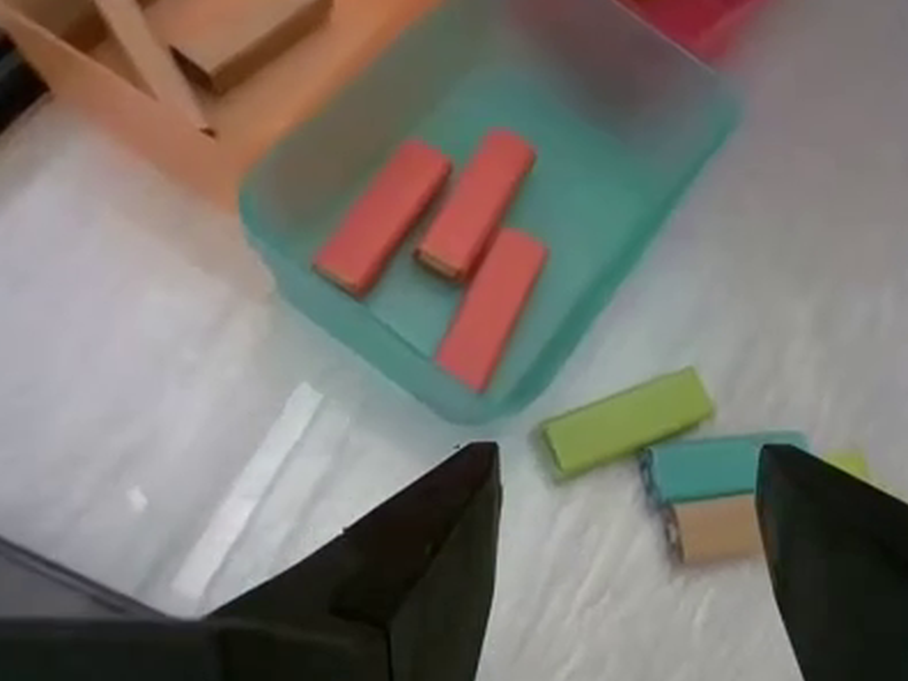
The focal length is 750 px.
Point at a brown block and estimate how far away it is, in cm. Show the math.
Location: (274, 21)
Edge pixels: (243, 7), (273, 56)
Size in the image = √((273 − 243)² + (56 − 7)²) = 57 px
Real size ≈ 2.5 cm
Depth = focal length × real size ÷ size in the image = 750 × 2.5 ÷ 57 = 32.9 cm
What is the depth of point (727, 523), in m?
0.31
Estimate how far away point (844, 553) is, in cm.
7.8
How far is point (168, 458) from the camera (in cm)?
28.0
